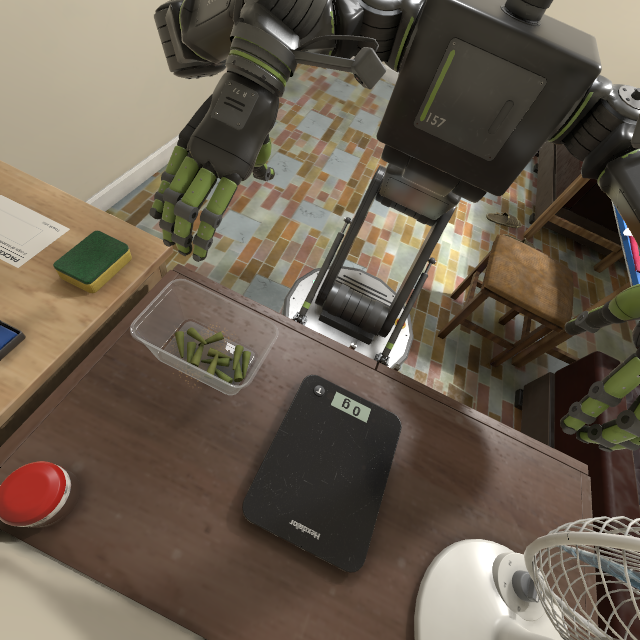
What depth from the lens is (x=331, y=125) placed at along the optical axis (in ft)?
8.200

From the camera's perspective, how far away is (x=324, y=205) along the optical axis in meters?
2.030

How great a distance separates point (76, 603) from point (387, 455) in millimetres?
376

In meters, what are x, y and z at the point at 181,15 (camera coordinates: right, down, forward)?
(-0.171, -0.376, 0.436)

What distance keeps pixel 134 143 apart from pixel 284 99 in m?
1.322

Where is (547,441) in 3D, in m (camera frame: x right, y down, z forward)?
(0.849, 0.453, 1.319)

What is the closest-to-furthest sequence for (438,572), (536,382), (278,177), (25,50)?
(438,572) → (25,50) → (536,382) → (278,177)

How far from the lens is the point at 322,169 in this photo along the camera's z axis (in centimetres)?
220.5

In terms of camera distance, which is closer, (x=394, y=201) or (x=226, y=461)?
(x=226, y=461)

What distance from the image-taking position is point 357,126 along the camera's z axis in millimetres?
2572

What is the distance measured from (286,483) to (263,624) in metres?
0.146

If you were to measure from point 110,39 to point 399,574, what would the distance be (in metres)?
1.831

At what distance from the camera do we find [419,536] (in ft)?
1.592

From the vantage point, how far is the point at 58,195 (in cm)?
65.0

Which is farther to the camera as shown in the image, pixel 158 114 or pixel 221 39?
pixel 158 114

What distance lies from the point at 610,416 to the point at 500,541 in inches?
37.41

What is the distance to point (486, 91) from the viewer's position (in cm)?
58.5

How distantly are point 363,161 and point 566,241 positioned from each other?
4.856 feet

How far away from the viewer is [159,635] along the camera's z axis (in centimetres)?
32.9

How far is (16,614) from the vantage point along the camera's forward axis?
0.230m

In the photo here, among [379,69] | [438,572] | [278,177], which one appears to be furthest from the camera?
[278,177]

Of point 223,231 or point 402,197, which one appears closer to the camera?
point 402,197

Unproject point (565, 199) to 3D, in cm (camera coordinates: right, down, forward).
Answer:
(142.3, -69.8, 204.8)
